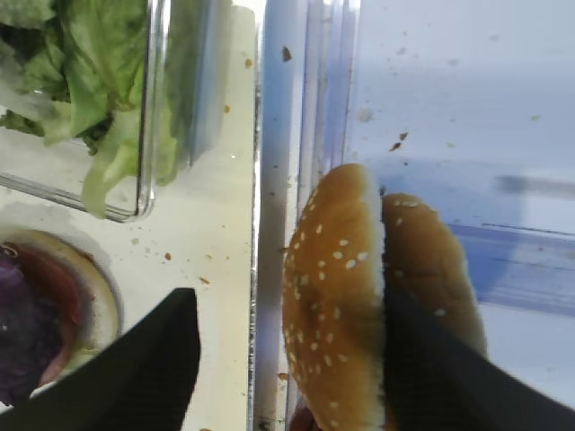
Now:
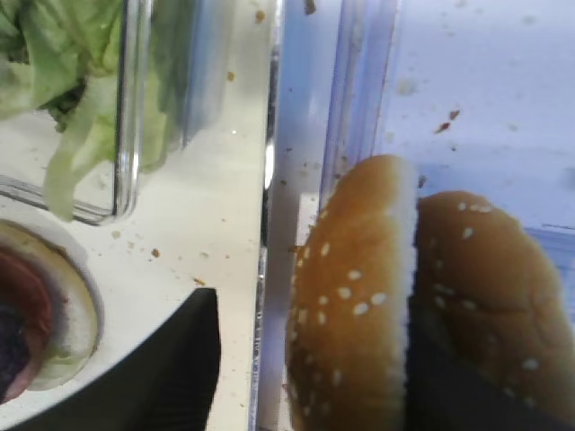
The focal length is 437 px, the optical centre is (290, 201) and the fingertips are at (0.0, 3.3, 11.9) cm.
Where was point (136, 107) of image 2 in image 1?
[153, 132]
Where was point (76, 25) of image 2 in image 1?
[108, 72]
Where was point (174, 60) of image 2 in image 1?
[183, 97]
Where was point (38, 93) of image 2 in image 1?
[77, 124]
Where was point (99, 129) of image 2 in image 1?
[125, 150]
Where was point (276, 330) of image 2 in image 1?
[269, 323]
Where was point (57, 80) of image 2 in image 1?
[91, 114]
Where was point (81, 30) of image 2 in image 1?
[112, 76]
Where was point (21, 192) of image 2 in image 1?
[64, 199]
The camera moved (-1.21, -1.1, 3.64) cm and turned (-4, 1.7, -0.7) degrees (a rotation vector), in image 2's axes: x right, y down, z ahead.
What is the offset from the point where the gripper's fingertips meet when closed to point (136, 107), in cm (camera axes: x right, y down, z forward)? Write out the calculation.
Same point in image 1: (153, 132)
Lens distortion: small
Without the rotation = (153, 132) rotated by (4, -1.7, 0.7) degrees = (138, 98)
Disparity in y = 98 - 107 = -9 px, too small to triangulate
Estimated depth ~ 11.6 cm
Right of the camera = (x - centre x) * depth / focal length = (136 - 290) * 11.6 / 437 = -4.1 cm
Down from the camera = (y - centre y) * depth / focal length = (107 - 201) * 11.6 / 437 = -2.5 cm
Offset = (right, down, depth) - fingertips = (-4.1, -2.5, 11.6) - (0.0, 3.3, 11.9) = (-4.1, -5.8, -0.3) cm
If I closed now, would that point be between the fingertips? no
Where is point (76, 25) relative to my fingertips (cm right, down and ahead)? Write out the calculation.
Same point in image 1: (108, 72)
Lens distortion: small
Without the rotation = (108, 72) rotated by (4, -1.7, 0.7) degrees = (90, 34)
Disparity in x = 90 - 76 = 14 px
Pixels from centre = 90 - 290 = -200 px
Depth = (focal length * move right - pixels from centre * move ahead) / disparity = (437 * (-1.21) - (-200) * 3.64) / 14 = (-528.77 - (-728)) / 14 = 199.23 / 14 = 14.2 cm
Right of the camera ~ -6.8 cm
Down from the camera ~ -5.7 cm
Offset = (right, down, depth) - fingertips = (-6.8, -5.7, 14.2) - (0.0, 3.3, 11.9) = (-6.8, -9.0, 2.3) cm
If I closed now, would that point be between the fingertips? no
